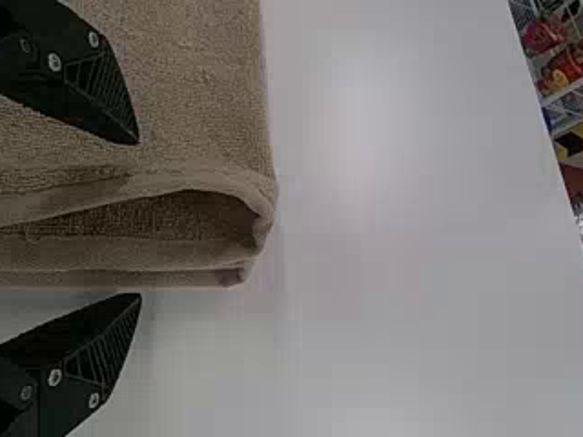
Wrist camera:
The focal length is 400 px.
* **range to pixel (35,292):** 174 mm
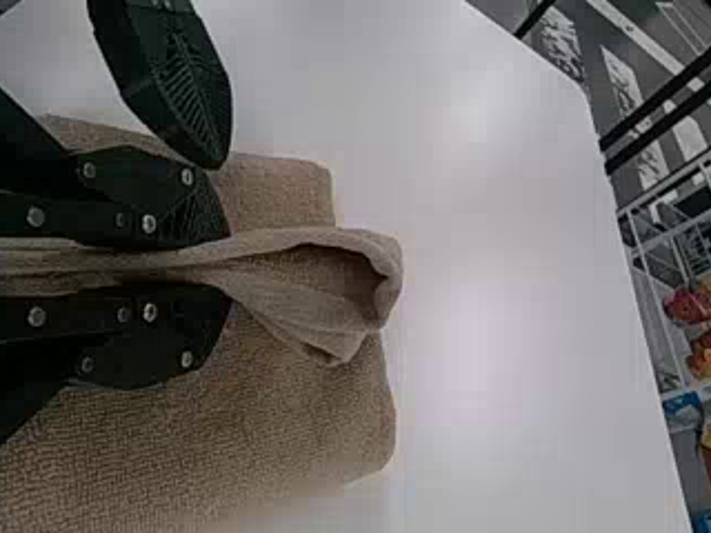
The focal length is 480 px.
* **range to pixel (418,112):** 481 mm
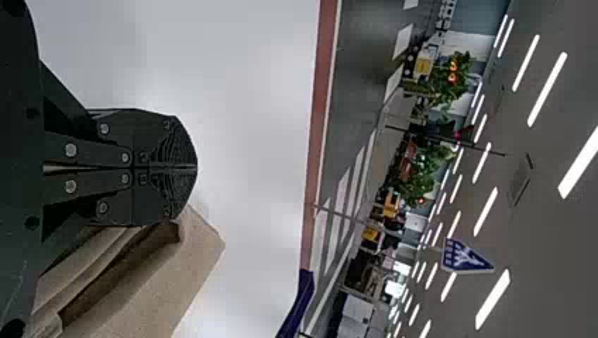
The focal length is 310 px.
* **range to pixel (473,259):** 3080 mm
